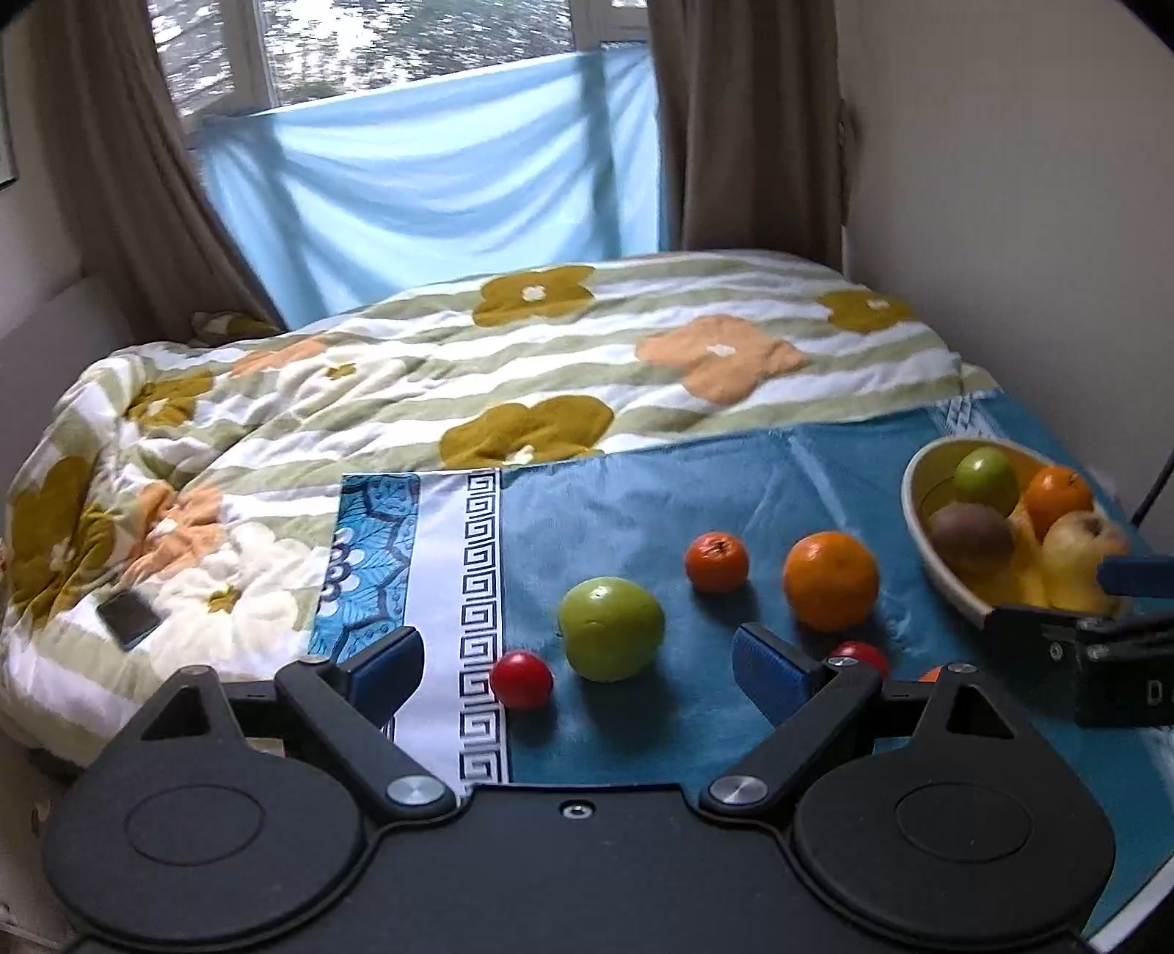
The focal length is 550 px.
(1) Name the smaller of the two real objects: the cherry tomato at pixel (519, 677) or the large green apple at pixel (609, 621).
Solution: The cherry tomato.
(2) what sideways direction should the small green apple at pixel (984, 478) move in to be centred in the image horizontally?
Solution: Left.
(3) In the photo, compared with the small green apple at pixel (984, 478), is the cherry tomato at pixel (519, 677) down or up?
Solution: Down.
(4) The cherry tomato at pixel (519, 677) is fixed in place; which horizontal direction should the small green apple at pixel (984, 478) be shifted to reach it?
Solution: Left.
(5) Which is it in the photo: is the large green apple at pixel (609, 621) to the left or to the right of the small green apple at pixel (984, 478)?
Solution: Left.
